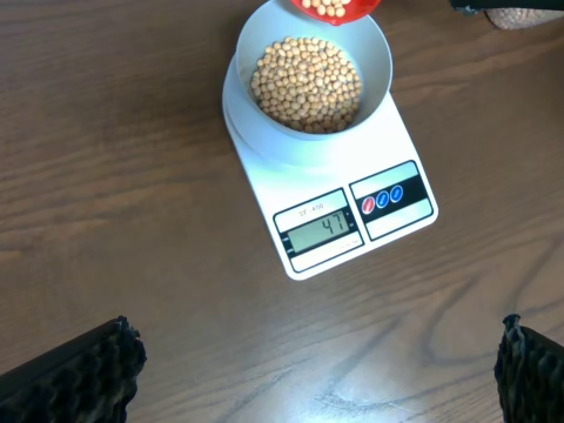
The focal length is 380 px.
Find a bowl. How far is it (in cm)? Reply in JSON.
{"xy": [276, 22], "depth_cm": 30.7}
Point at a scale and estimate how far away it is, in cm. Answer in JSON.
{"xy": [341, 188], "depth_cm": 34.0}
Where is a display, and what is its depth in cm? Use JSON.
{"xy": [328, 227], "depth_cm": 33.8}
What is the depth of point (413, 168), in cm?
35.4
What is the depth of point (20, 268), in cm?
31.1
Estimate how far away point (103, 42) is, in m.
0.350
